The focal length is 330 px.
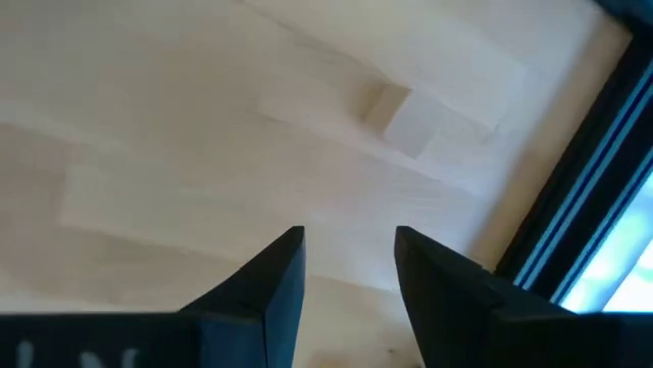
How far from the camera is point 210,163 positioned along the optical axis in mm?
189

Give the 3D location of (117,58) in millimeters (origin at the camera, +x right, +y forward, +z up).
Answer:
(-99, 159, 60)

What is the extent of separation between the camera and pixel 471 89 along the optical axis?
21.5 centimetres

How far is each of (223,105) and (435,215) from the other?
165 mm

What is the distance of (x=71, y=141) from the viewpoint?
167mm

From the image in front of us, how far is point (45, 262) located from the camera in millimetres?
184

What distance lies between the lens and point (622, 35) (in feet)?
0.754

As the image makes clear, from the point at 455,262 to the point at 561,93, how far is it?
0.227 meters

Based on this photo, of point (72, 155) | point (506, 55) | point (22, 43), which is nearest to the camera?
point (22, 43)

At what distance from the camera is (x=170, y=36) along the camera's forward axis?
16.2cm

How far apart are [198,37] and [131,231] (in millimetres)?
115

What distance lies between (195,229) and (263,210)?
4.3cm

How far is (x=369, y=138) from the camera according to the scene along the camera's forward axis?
209 millimetres

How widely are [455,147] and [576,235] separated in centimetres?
14.8

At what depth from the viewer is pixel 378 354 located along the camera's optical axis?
0.923ft

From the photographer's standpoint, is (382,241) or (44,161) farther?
(382,241)

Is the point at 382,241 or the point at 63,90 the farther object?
the point at 382,241

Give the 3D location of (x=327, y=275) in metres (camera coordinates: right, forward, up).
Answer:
(0.004, 0.238, -0.067)

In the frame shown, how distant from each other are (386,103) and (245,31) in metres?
0.091

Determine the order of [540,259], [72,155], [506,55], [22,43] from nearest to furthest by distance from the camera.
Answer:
1. [22,43]
2. [72,155]
3. [506,55]
4. [540,259]

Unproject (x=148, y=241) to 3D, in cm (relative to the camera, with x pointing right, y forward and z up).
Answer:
(-10.3, 19.5, -3.5)

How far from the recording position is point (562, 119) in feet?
0.797

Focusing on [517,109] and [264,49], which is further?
[517,109]
